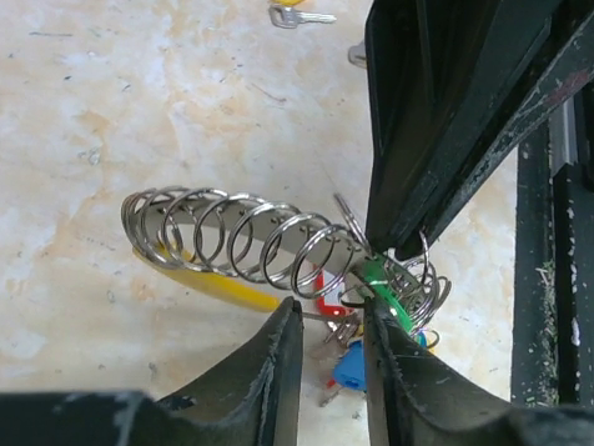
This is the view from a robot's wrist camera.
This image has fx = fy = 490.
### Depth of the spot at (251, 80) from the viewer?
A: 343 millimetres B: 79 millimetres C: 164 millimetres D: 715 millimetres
A

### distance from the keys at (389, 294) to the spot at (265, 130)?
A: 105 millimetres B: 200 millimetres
B

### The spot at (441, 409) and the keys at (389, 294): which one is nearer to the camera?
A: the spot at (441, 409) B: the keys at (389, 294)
A

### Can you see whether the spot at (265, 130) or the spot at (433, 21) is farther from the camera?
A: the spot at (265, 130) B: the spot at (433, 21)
A

